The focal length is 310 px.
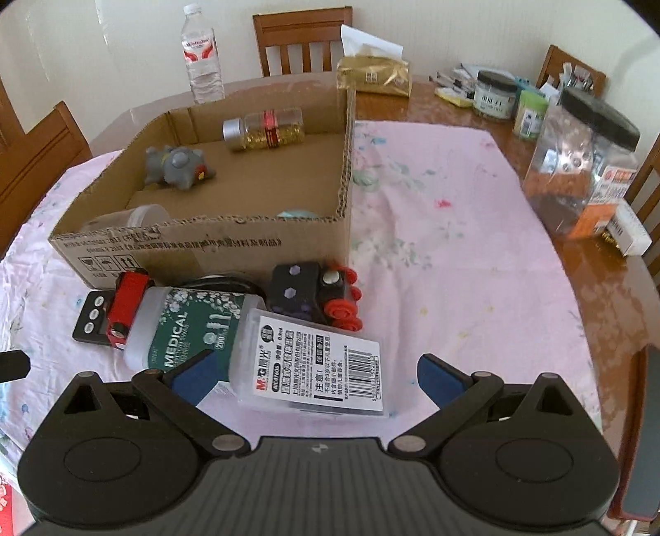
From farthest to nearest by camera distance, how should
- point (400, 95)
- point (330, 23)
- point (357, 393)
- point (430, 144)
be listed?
point (330, 23) > point (400, 95) > point (430, 144) > point (357, 393)

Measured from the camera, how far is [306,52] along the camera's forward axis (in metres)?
0.952

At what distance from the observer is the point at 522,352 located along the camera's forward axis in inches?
7.10

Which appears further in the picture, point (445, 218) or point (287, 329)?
point (445, 218)

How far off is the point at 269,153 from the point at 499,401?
328 millimetres

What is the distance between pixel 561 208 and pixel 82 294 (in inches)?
19.24

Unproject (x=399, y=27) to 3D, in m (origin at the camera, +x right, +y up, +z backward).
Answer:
(0.312, 1.021, -0.869)

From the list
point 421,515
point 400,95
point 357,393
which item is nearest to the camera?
point 421,515

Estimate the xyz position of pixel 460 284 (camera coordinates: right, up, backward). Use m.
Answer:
(0.107, -0.001, -0.218)

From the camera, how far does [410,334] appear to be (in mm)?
198

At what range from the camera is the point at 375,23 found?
86.6cm

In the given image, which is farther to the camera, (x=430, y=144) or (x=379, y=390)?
(x=430, y=144)

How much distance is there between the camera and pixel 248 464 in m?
0.049

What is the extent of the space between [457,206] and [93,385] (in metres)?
0.301

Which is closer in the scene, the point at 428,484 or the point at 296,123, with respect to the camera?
the point at 428,484

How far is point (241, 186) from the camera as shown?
0.288 meters

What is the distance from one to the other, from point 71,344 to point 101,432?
0.794ft

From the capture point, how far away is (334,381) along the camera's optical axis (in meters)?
0.159

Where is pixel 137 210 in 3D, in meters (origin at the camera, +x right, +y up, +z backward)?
(-0.143, 0.057, -0.203)

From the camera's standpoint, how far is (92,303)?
8.74 inches

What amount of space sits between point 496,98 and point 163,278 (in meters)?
0.511

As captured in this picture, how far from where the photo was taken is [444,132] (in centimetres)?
36.0

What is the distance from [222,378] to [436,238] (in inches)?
7.85
